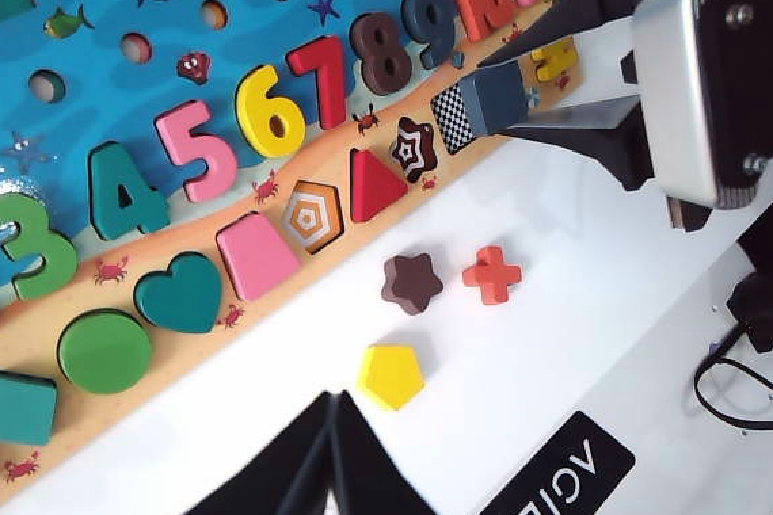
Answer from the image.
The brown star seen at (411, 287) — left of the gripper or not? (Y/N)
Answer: N
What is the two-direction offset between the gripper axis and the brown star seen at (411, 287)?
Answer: right 2.2 centimeters; down 5.5 centimeters
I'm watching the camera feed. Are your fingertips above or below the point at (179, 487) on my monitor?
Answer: above
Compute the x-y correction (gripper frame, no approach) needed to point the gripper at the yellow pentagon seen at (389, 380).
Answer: right 1.1 centimeters; down 9.1 centimeters
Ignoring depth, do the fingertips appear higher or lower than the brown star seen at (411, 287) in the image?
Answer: lower
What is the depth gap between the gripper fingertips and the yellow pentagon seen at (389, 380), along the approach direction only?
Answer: approximately 15.5 centimeters
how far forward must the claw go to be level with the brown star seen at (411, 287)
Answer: approximately 19.1 centimeters
